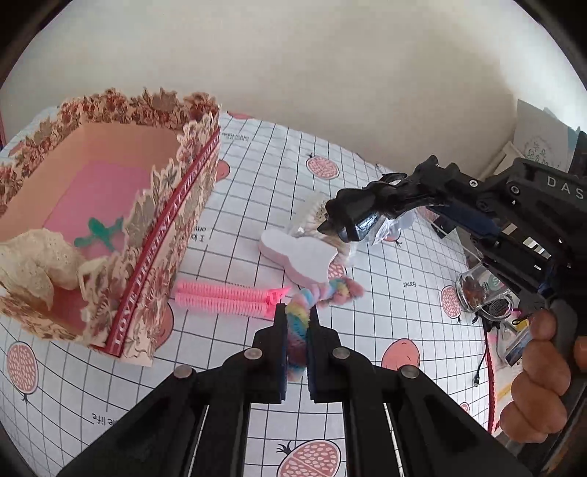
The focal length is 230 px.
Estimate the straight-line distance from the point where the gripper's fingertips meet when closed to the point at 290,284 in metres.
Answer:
0.107

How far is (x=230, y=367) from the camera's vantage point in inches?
2.71

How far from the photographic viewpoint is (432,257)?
35.6 cm

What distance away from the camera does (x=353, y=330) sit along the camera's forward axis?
0.233m

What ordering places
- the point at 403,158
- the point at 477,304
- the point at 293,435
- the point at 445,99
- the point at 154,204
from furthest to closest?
the point at 403,158, the point at 445,99, the point at 477,304, the point at 293,435, the point at 154,204

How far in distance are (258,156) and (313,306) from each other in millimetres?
292

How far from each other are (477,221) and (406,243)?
0.844ft

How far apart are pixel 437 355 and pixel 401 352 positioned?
0.079 metres

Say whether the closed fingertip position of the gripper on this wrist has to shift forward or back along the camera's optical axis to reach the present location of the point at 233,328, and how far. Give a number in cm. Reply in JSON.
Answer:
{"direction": "forward", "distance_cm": 6.4}

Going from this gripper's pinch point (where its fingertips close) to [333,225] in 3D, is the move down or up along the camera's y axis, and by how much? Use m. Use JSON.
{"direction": "up", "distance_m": 0.051}

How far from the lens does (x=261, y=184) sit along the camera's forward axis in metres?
0.301

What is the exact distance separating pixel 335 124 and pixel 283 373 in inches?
20.58

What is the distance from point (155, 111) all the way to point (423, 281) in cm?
43.7

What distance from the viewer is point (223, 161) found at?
303mm

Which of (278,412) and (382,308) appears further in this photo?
(382,308)

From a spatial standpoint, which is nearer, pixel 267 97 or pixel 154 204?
pixel 154 204

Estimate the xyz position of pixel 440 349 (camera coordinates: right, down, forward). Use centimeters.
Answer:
(21.9, 14.3, 25.8)

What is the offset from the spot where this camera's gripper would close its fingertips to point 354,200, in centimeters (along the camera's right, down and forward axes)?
(3.8, -6.7, 0.1)

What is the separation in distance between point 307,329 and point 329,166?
1.140ft

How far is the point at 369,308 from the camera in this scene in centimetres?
25.5

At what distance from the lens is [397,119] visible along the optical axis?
1.366ft

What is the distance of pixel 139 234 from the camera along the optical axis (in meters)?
0.105

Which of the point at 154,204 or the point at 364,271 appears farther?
the point at 364,271

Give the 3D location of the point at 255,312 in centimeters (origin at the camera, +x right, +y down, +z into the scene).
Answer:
(-3.3, 5.2, 19.0)

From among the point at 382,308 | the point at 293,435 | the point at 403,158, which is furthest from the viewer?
the point at 403,158

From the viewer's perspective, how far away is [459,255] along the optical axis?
40.2cm

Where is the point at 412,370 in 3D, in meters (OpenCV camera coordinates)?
(0.042, 0.042, 0.064)
